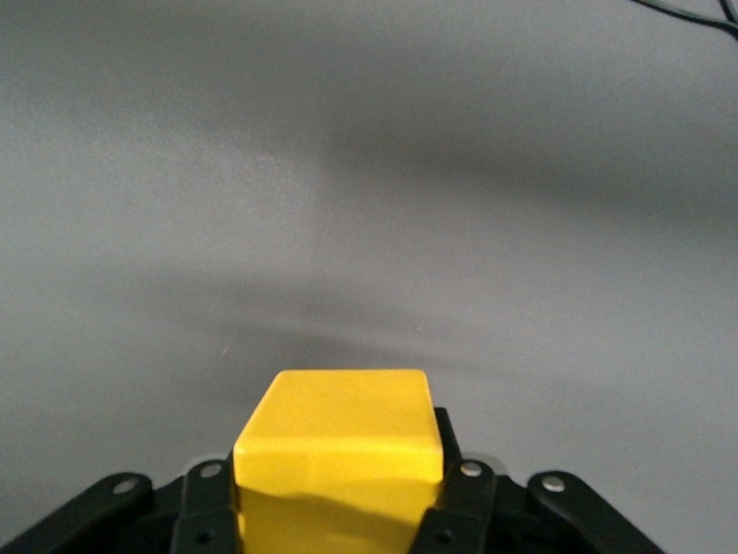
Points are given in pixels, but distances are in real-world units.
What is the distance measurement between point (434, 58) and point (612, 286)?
7.69 inches

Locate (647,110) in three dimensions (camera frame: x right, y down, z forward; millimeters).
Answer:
(181, -110, 290)

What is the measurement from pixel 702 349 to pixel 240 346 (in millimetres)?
323

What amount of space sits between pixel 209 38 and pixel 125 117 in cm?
8.1

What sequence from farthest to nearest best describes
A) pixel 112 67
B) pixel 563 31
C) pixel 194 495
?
pixel 112 67, pixel 563 31, pixel 194 495

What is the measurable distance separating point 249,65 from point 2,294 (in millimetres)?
252

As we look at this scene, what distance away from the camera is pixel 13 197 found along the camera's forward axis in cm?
32.3

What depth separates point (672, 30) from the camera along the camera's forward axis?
284mm

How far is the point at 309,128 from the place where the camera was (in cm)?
30.4

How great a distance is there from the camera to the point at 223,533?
86mm

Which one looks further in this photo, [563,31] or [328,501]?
[563,31]

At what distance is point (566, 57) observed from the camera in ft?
0.95

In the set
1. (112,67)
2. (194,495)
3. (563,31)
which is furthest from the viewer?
(112,67)

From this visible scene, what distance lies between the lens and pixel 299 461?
0.362 feet

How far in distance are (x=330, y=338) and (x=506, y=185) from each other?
0.529 ft

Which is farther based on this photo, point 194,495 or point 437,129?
point 437,129

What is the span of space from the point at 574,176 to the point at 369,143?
0.14 metres

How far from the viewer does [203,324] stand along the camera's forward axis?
12.74 inches

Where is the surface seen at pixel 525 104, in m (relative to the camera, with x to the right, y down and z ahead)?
(0.101, -0.115, 0.294)

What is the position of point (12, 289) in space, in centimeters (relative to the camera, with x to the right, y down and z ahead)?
(-27.0, 0.8, 33.1)

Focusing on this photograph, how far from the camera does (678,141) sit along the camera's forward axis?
11.43 inches

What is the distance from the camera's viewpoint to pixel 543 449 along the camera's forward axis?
31.7 cm

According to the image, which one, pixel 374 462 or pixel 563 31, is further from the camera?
pixel 563 31
